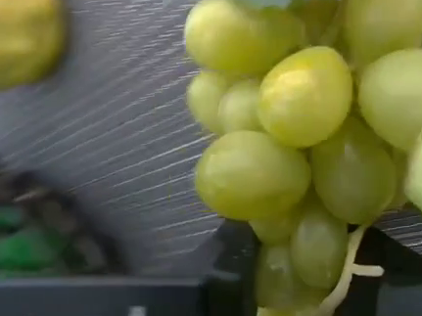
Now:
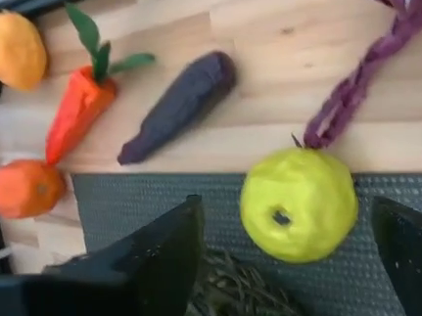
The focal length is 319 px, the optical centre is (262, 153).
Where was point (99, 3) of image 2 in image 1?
out of view
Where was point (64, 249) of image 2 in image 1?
out of view
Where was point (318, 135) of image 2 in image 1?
out of view
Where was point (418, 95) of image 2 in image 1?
out of view
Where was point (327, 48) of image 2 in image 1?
out of view
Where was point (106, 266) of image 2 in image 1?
on the gripper
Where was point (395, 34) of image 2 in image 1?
out of view
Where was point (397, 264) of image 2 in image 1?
on the gripper
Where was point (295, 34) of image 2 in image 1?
out of view
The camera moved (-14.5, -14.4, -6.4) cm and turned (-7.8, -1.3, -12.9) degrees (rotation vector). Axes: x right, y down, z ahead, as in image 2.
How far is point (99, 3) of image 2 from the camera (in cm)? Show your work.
In image 1: out of view, so can't triangulate
Estimated depth ≈ 32.0 cm
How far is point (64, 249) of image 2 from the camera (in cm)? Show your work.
In image 1: out of view, so can't triangulate
Estimated depth ≈ 42.4 cm
